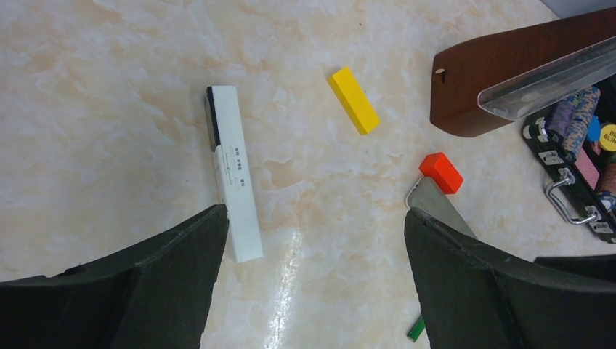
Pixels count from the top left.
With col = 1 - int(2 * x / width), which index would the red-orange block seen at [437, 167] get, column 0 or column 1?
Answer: column 0
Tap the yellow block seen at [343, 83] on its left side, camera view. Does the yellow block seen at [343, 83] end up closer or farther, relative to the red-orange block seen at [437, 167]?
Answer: closer
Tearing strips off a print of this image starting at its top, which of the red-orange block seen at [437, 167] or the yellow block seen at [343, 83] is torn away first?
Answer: the yellow block
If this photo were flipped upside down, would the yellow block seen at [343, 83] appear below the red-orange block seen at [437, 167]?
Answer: yes
